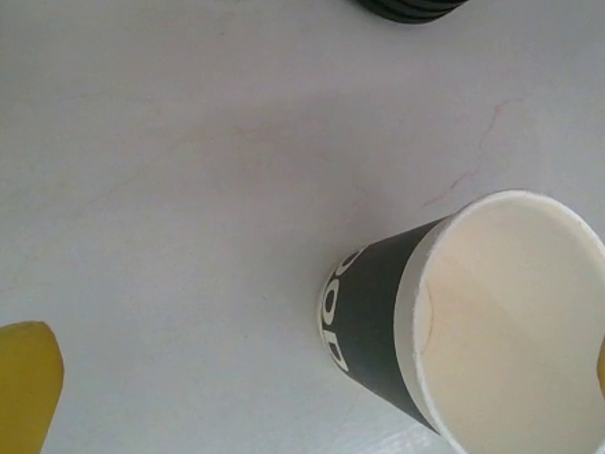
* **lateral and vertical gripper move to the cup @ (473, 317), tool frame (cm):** right by 7; down by 11
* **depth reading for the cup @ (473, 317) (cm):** 26
